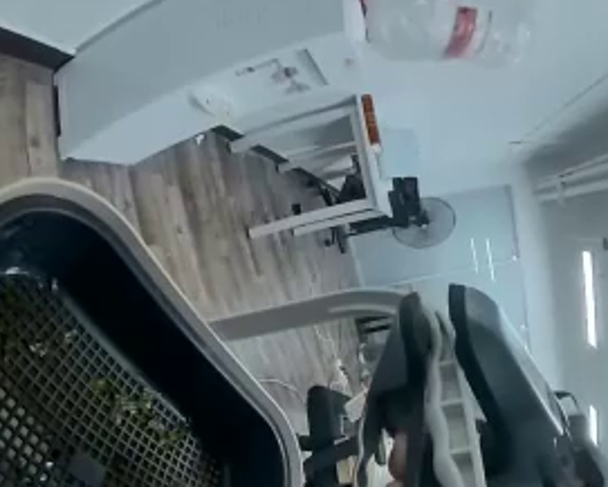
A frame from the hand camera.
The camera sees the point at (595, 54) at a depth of 122 centimeters.
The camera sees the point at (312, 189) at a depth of 328 centimeters.
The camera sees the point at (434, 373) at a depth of 10 centimeters.
